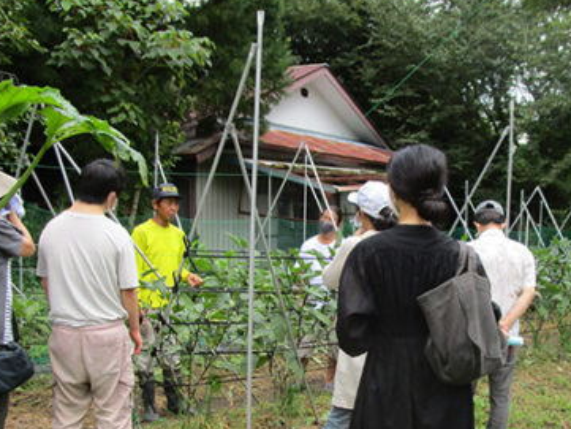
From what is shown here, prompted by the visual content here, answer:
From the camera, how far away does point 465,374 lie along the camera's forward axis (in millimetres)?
2144

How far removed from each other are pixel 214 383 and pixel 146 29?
13.1ft

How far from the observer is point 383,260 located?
2281mm

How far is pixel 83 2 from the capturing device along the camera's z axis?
669 centimetres

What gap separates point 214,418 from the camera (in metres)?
4.56

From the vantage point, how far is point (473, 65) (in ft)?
65.8

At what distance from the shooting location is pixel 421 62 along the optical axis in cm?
1992

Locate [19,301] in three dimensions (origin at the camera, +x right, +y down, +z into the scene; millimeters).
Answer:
(-2034, 680, 5244)

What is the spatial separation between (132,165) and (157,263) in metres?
7.60

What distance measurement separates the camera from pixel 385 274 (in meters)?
2.28

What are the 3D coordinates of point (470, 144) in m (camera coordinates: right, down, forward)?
(5.67, -2.09, 20.52)

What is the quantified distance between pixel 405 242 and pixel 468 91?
1939 centimetres

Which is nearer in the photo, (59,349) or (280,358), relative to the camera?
(59,349)

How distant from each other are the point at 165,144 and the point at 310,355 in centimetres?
636

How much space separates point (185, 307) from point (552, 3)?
1179 centimetres

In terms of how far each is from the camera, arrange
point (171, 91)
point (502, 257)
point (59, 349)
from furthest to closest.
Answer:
point (171, 91)
point (502, 257)
point (59, 349)

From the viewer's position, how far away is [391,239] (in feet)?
7.56

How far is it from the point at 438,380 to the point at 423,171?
2.37ft

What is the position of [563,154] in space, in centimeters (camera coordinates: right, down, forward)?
(851, -182, 2031)

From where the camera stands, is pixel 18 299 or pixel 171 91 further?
pixel 171 91

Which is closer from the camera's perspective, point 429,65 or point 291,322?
point 291,322

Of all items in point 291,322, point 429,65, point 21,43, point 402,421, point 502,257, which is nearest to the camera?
point 402,421

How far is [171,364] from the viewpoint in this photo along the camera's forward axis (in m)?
4.41
